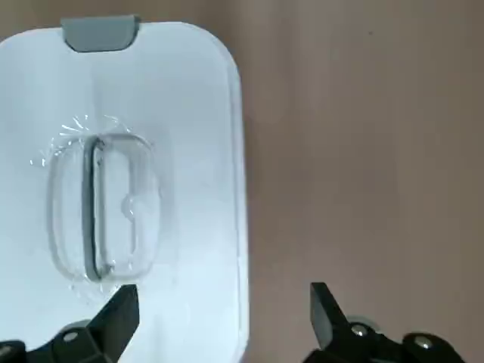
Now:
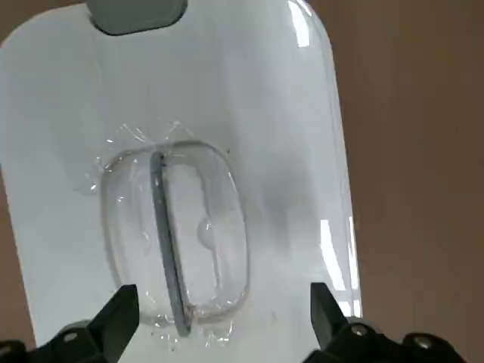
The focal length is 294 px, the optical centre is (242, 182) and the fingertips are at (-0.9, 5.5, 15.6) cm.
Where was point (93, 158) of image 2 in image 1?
[48, 139]
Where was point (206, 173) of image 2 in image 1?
[136, 160]
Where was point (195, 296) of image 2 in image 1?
[114, 257]
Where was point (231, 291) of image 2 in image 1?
[143, 257]
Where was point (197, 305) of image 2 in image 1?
[114, 265]
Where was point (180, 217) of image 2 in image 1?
[109, 192]
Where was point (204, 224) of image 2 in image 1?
[127, 200]
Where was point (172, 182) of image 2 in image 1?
[107, 164]
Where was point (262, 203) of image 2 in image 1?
[175, 189]
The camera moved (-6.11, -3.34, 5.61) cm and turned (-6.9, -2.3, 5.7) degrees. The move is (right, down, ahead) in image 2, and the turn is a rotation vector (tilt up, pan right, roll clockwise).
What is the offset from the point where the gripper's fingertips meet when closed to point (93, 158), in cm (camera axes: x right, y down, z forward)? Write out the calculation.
Match in image 1: (48, 139)
Lens distortion: small
Corrected for the turn = (48, 139) rotated by (6.9, 2.3, -5.7) degrees = (56, 123)
Parallax in x = 56 - 93 = -37 px
Pixels from centre = 56 - 242 = -186 px
Depth = (focal length × move right - pixels from centre × move ahead) / parallax = (294 × (-6.11) - (-186) × 5.61) / (-37) = (-1796.34 - (-1043.46)) / (-37) = -752.88 / (-37) = 20.3 cm
Right of the camera = (x - centre x) × depth / focal length = (93 - 242) × 20.3 / 294 = -10.3 cm
Down from the camera = (y - centre y) × depth / focal length = (158 - 182) × 20.3 / 294 = -1.7 cm
From the fingertips = (right, down, depth) - fingertips = (-10.3, -1.7, 20.3) - (-0.9, 5.5, 15.6) = (-9.4, -7.2, 4.7) cm
Between the fingers? no
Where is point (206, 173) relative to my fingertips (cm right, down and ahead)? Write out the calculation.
Match in image 1: (136, 160)
Lens distortion: small
Corrected for the turn = (136, 160) rotated by (6.9, 2.3, -5.7) degrees = (144, 135)
Parallax in x = 144 - 206 = -62 px
Pixels from centre = 144 - 242 = -98 px
Depth = (focal length × move right - pixels from centre × move ahead) / parallax = (294 × (-6.11) - (-98) × 5.61) / (-62) = (-1796.34 - (-549.78)) / (-62) = -1246.56 / (-62) = 20.1 cm
Right of the camera = (x - centre x) × depth / focal length = (206 - 242) × 20.1 / 294 = -2.5 cm
Down from the camera = (y - centre y) × depth / focal length = (173 - 182) × 20.1 / 294 = -0.6 cm
From the fingertips = (right, down, depth) - fingertips = (-2.5, -0.6, 20.1) - (-0.9, 5.5, 15.6) = (-1.6, -6.1, 4.5) cm
Between the fingers? no
